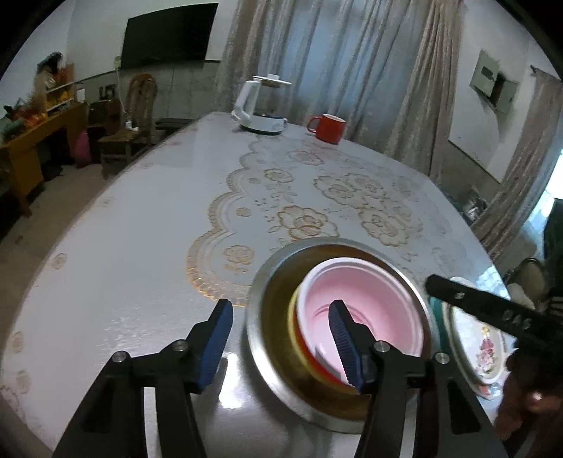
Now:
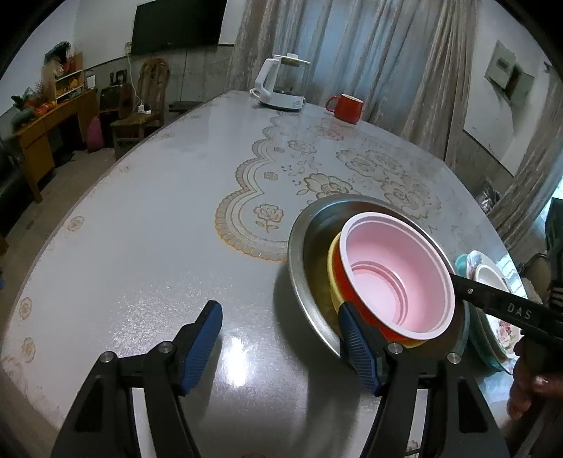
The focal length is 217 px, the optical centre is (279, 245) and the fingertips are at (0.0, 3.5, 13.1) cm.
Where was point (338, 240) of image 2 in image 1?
[299, 293]
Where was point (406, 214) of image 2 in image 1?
[381, 247]
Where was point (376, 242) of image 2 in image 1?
[343, 286]
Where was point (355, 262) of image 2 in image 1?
[322, 306]
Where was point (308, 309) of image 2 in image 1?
[264, 366]
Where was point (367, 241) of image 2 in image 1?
[336, 284]
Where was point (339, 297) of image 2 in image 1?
[297, 352]
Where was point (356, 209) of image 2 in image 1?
[322, 253]
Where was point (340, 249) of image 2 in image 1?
[298, 304]
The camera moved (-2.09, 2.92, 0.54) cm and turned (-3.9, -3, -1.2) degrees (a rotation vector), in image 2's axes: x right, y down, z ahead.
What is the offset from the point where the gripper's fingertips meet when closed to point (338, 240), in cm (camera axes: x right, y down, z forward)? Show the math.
In image 1: (299, 293)
Lens distortion: small
With the camera's turn undone = (299, 293) rotated by (3.9, 3, 1.2) degrees = (309, 278)
Parallax in y = 278 - 240 = 38 px
Pixels from centre = 278 - 245 = 33 px
Depth = (focal length * move down - pixels from centre * move ahead) / parallax = (217 * 2.92 - 33 * 0.54) / 38 = (633.64 - 17.82) / 38 = 615.82 / 38 = 16.2 cm
Right of the camera = (x - centre x) * depth / focal length = (338 - 279) * 16.2 / 217 = 4.4 cm
Down from the camera = (y - centre y) * depth / focal length = (240 - 245) * 16.2 / 217 = -0.4 cm
From the fingertips = (right, down, depth) - fingertips = (4.4, -0.4, 16.2) - (0.0, 3.5, 13.1) = (4.4, -3.9, 3.1) cm
Would the fingertips close on that exact spot? no
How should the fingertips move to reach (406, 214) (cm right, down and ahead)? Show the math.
In image 1: (381, 247)
Lens distortion: too large to triangulate
Depth by eye ≈ 20.5 cm
Right of the camera ≈ 13.7 cm
Down from the camera ≈ -3.4 cm
From the fingertips = (right, down, depth) - fingertips = (13.7, -3.4, 20.5) - (0.0, 3.5, 13.1) = (13.7, -6.9, 7.4) cm
Would the fingertips close on that exact spot? no
